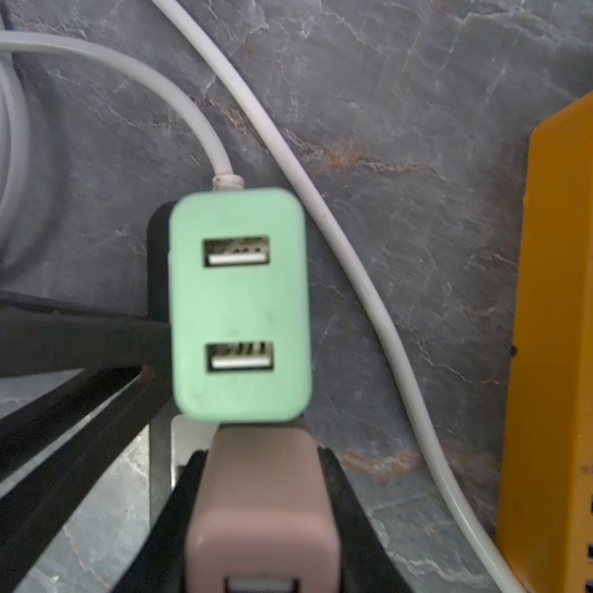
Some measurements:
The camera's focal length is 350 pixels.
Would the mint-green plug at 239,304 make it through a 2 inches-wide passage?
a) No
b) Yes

b) Yes

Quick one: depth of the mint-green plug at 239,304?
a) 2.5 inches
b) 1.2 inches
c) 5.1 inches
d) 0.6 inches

a) 2.5 inches

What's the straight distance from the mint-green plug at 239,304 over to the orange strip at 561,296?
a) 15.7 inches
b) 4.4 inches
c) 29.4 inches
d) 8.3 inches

b) 4.4 inches

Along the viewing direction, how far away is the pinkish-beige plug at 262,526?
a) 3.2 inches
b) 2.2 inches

b) 2.2 inches

